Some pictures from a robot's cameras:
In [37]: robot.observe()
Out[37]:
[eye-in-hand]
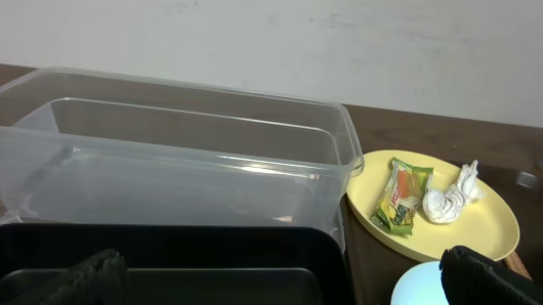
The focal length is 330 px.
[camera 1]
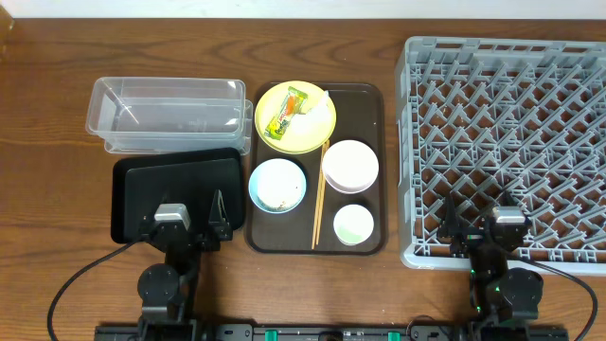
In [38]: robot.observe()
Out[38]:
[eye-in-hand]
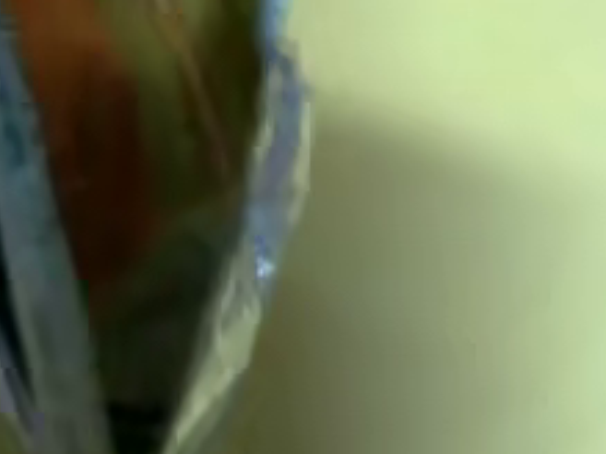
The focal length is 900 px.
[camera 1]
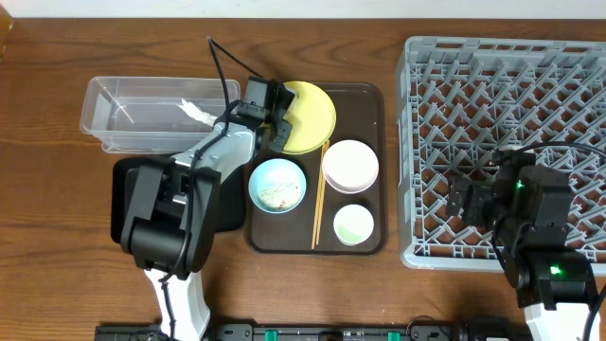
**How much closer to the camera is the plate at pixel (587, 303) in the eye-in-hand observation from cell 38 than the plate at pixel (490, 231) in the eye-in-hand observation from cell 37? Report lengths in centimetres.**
23.6 cm

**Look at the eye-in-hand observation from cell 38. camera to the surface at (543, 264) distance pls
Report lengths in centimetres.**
10.7 cm

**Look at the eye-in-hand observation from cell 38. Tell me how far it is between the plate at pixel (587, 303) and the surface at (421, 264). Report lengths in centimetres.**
1.8 cm

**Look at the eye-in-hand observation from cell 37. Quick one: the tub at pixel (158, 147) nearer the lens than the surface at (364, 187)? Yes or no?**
yes

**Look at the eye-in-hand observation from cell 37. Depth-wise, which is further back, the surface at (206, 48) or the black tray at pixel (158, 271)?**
the surface at (206, 48)

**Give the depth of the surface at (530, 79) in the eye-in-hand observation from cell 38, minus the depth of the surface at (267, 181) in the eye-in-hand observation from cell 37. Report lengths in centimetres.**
-15.3 cm

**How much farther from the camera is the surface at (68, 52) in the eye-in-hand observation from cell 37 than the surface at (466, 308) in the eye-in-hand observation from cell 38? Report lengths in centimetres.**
48.4 cm

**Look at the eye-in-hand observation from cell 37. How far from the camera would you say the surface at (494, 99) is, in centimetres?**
59.4 cm

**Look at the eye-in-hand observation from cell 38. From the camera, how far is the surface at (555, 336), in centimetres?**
10.7 cm

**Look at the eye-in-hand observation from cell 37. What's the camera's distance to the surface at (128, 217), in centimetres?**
30.5 cm

